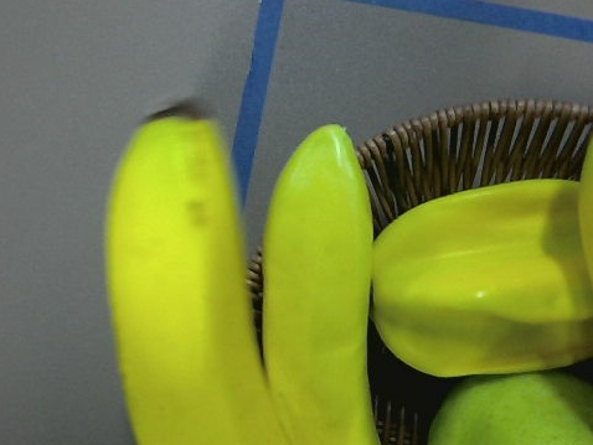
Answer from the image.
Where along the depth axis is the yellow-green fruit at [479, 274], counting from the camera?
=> 7.2 inches
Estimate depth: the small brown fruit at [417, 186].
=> not visible
